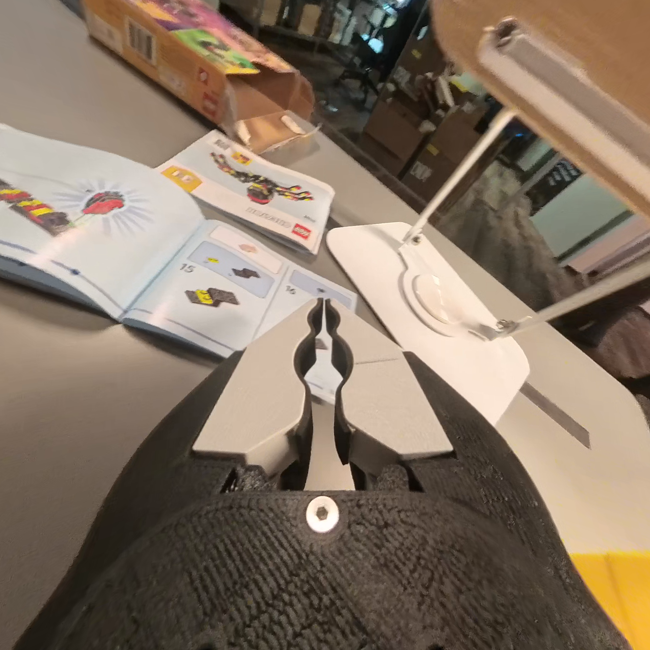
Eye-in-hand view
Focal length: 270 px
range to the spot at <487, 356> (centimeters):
27.2
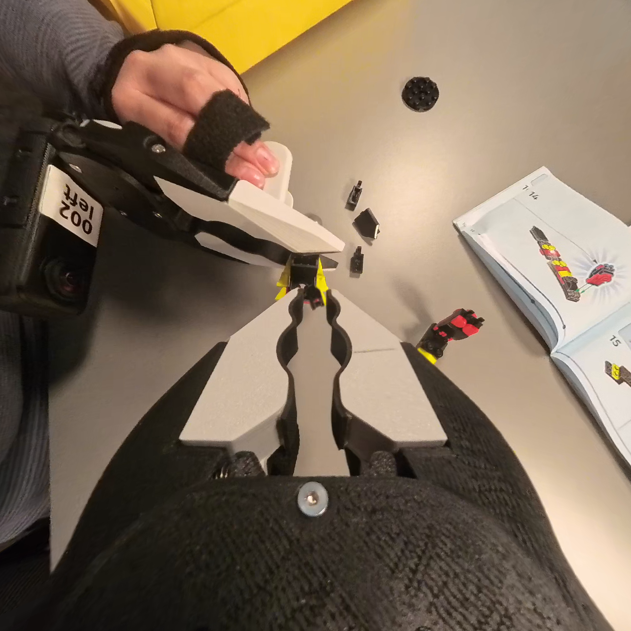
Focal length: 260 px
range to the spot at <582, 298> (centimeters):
19.6
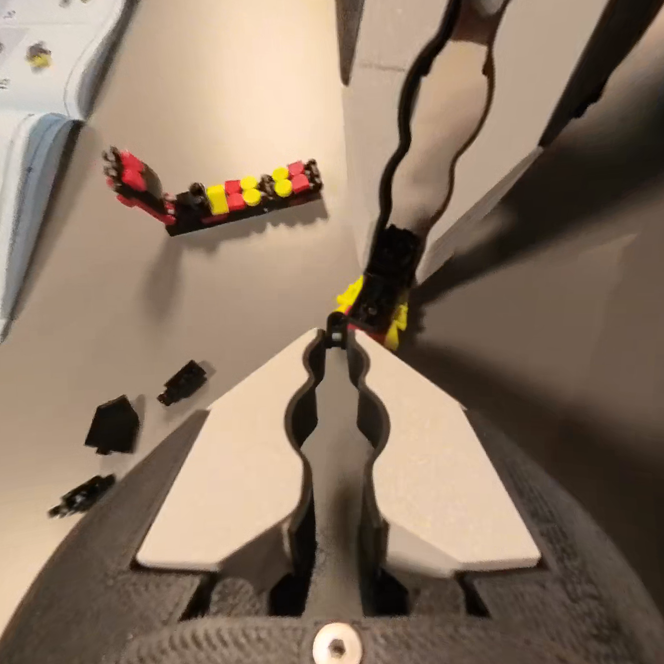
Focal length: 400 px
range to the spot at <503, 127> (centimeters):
13.5
